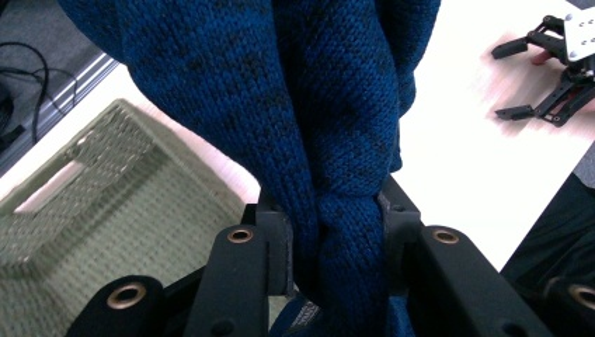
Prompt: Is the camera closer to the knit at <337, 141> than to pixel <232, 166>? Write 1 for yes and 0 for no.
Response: 1

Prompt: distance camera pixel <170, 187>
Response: about 41.8 centimetres

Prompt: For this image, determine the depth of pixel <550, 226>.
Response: about 48.4 centimetres

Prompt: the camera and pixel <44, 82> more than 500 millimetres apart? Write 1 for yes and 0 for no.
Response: 1

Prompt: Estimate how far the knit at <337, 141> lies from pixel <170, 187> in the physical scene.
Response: about 39.1 centimetres

